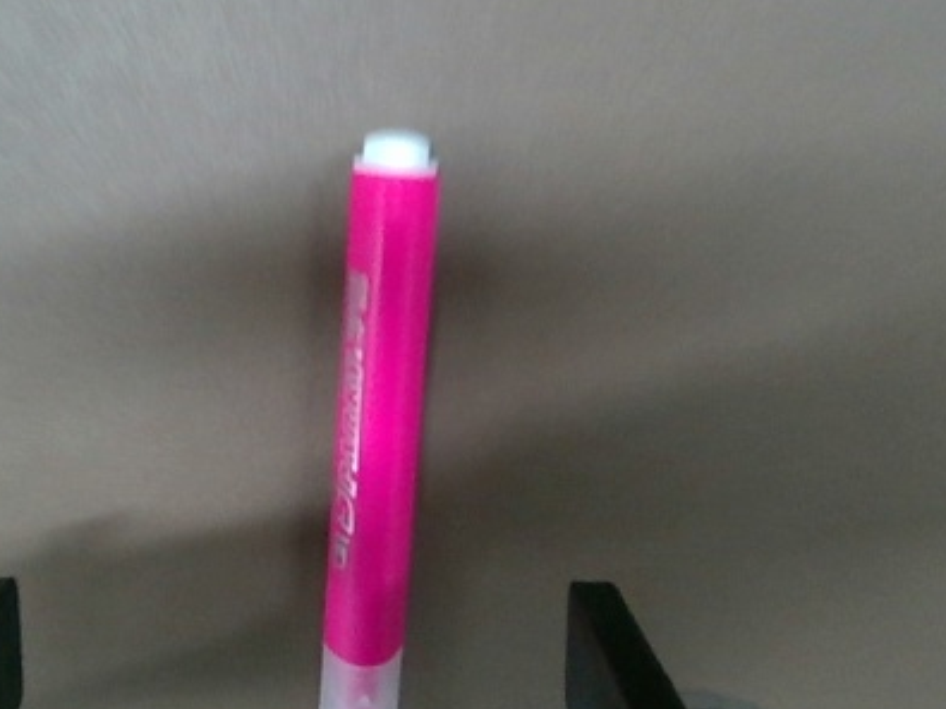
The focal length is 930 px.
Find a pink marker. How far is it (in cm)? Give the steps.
Position in the image: (391, 207)
Endpoints: (335, 472), (414, 477)
Size in pixels = √((414 − 335)² + (477 − 472)²) = 79 px
Physical size ≈ 1.4 cm
Depth = focal length × physical size / size in pixels = 930 × 1.4 / 79 = 16.5 cm
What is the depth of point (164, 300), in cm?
16.9
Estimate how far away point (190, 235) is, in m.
0.17
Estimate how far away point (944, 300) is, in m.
0.17
